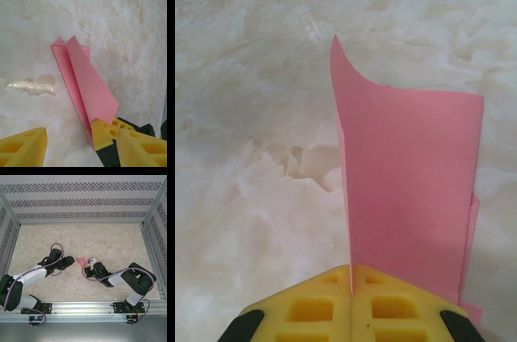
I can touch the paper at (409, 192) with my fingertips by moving 2.7cm to the right, 0.6cm up and 4.7cm forward.
